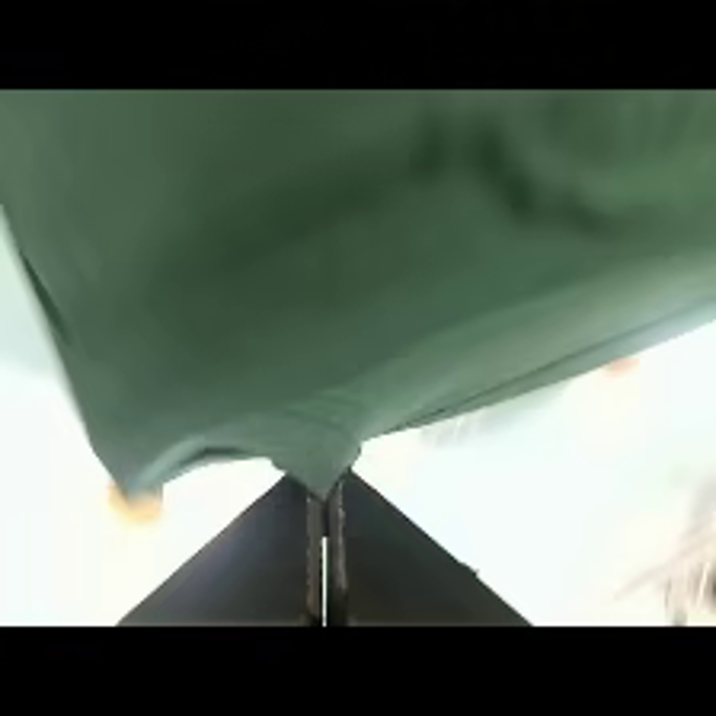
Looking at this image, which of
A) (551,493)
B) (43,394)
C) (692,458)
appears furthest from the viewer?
(692,458)

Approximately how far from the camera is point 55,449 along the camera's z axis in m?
0.263

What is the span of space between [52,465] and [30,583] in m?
0.046

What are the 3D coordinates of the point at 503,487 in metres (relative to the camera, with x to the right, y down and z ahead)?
(0.096, 0.066, 0.435)

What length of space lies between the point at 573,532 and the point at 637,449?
74 millimetres

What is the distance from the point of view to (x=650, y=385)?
502mm

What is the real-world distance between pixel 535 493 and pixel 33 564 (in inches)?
11.54

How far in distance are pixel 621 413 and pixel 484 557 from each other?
133mm

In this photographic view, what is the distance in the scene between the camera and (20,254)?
0.777 ft

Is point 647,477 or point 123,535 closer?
point 123,535

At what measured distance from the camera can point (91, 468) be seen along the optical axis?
274mm

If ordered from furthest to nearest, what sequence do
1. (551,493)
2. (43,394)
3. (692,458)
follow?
(692,458) → (551,493) → (43,394)

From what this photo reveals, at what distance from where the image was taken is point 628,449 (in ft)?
1.677

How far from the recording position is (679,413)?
1.776 feet

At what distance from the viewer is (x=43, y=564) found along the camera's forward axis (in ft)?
0.905

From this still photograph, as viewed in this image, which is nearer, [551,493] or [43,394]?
[43,394]

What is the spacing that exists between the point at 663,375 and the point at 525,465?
136 millimetres

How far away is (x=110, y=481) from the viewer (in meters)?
0.280

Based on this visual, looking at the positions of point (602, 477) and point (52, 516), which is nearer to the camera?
point (52, 516)

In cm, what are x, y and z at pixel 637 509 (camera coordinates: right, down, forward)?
(21.7, 10.0, 54.8)

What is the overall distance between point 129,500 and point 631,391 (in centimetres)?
33.5

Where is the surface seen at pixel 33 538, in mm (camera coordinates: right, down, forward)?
(-106, 59, 270)

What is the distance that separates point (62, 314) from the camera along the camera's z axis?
25.1cm
